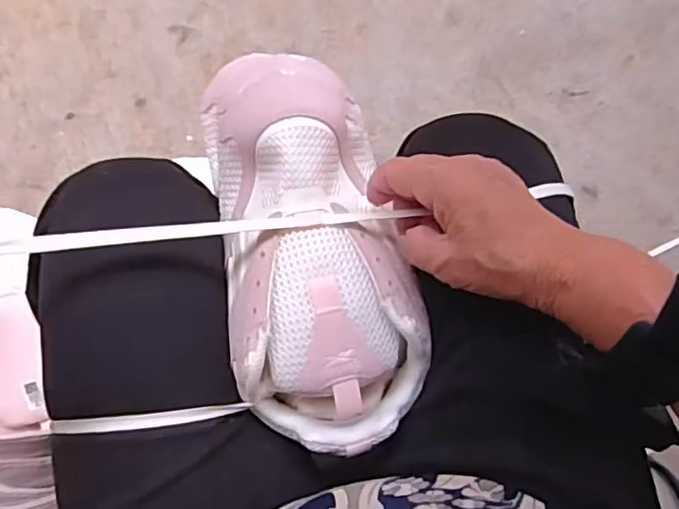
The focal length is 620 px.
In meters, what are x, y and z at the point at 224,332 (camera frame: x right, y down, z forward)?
(-0.071, 0.048, 0.384)

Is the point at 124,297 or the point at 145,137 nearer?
the point at 124,297

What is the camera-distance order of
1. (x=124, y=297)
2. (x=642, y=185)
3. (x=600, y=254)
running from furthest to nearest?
(x=642, y=185), (x=124, y=297), (x=600, y=254)

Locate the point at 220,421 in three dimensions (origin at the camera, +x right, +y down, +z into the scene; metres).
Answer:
(-0.069, 0.098, 0.362)

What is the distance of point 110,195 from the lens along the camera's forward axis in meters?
0.359

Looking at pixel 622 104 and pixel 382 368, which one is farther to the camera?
pixel 622 104

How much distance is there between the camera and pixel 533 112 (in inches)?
31.67

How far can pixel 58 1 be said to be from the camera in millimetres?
874

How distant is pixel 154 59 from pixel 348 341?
0.641 meters

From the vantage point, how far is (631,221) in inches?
29.89

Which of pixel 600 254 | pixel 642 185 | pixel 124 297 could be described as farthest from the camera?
pixel 642 185

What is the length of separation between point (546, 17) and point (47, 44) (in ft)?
2.255

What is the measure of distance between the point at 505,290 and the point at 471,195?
5.2 cm

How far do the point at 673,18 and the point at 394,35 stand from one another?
0.378 meters

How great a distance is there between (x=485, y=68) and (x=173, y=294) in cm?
62.1

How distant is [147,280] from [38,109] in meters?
0.616

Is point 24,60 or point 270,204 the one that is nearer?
point 270,204

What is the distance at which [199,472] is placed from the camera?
347 mm

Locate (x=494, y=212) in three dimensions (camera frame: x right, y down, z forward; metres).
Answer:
(0.078, -0.021, 0.307)

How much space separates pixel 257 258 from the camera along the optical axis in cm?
36.2

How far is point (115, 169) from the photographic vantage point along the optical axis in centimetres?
37.6

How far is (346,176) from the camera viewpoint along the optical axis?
39.0 cm

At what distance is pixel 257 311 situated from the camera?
35.1 centimetres
